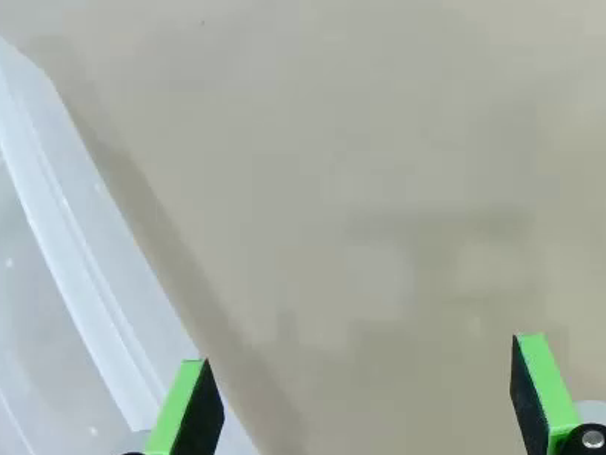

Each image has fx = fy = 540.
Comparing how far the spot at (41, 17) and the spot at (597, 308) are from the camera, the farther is the spot at (41, 17).
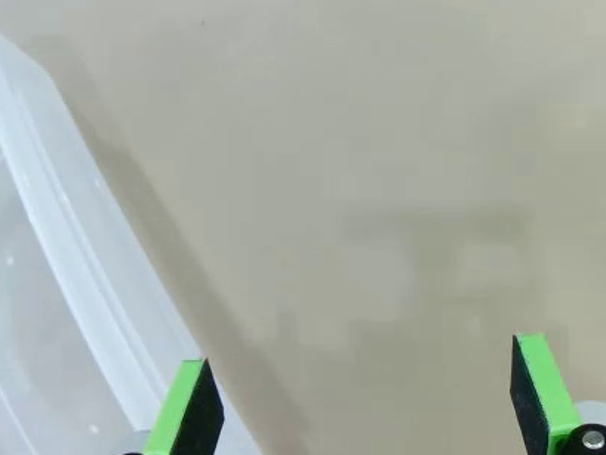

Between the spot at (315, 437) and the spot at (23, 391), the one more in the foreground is the spot at (315, 437).
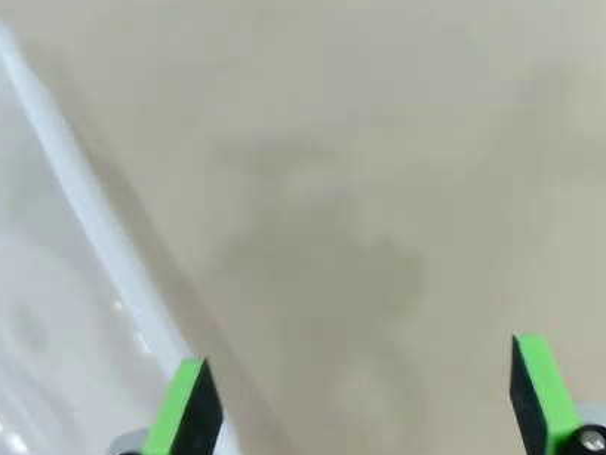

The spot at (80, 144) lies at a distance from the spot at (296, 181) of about 15.4 centimeters.
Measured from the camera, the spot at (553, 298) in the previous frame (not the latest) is 22.9 centimeters away.
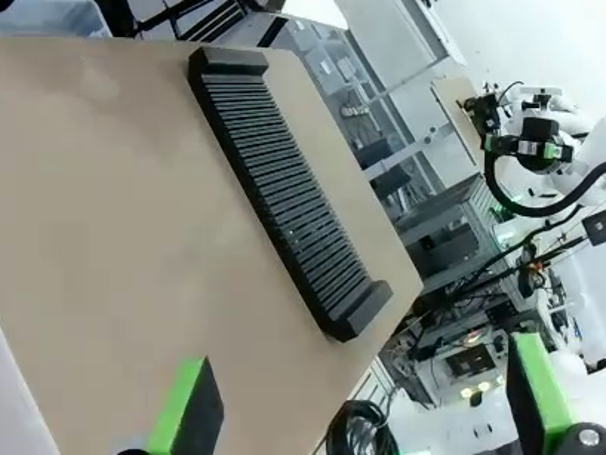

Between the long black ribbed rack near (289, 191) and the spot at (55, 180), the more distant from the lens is the long black ribbed rack near (289, 191).
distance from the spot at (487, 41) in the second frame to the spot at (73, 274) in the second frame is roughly 21.4 centimeters
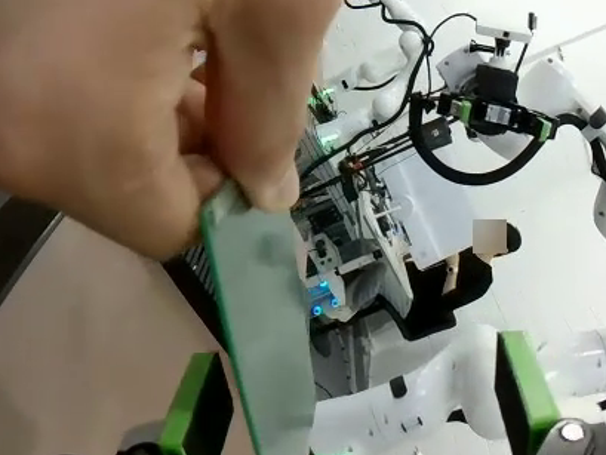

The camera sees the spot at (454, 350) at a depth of 86.4 centimeters.
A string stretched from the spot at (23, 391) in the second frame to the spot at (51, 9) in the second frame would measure 24.7 centimeters.
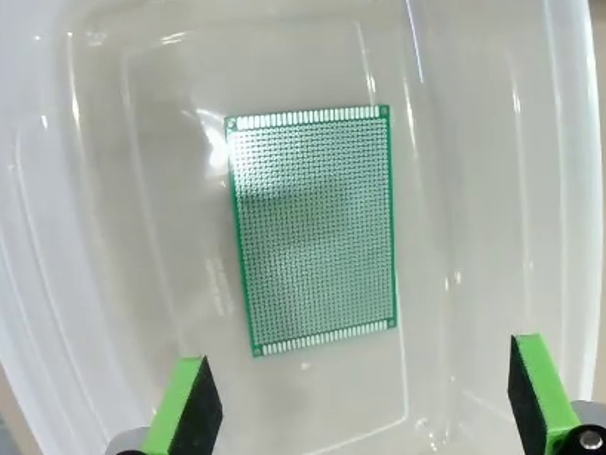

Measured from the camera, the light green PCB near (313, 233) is 26.7 centimeters away.
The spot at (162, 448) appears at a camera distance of 11.6 centimeters.
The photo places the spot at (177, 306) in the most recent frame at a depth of 25.9 centimeters.
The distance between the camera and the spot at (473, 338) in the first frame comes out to 23.7 centimeters.
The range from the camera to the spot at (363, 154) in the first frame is 25.6 centimeters.
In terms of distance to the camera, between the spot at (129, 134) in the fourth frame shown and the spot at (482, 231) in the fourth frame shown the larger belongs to the spot at (482, 231) in the fourth frame shown.
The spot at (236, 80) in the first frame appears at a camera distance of 27.6 centimeters.
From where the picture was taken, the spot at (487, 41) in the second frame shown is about 24.4 centimeters away.
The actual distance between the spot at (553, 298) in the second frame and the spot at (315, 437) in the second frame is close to 13.4 centimeters.
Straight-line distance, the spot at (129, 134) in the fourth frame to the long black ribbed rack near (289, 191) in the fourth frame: 28.4 centimeters.
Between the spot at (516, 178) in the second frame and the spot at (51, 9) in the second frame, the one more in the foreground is the spot at (516, 178) in the second frame.
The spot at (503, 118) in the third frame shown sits 35.3 centimeters from the camera.
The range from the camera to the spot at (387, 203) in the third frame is 35.4 centimeters.
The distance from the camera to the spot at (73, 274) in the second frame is 17.7 centimeters.
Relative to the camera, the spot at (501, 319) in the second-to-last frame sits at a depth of 392.4 centimeters.
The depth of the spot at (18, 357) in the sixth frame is 14.4 centimeters.
